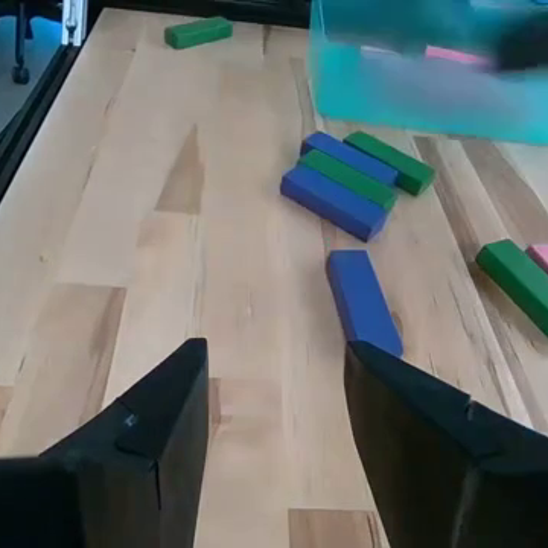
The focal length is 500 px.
**how far left or right do the fingers have to go to be in line with the blue-purple block at x=318, y=142
(1) 49 millimetres to the right
(2) 49 millimetres to the left**
1

**Which way is the blue block at x=360, y=299 from the gripper, left or right?
(1) right
(2) left**
1

**The green block at x=525, y=282 closer than 180 millimetres to the fingertips?
(1) Yes
(2) No**
2

**How far ahead of the fingertips is the blue-purple block at x=318, y=142, measured along the gripper's pointing direction?
(1) 305 millimetres
(2) 462 millimetres
(3) 1065 millimetres
(4) 702 millimetres**
1

**What is the distance between the camera and the blue block at x=360, y=299?
(1) 500 millimetres
(2) 286 millimetres**
2

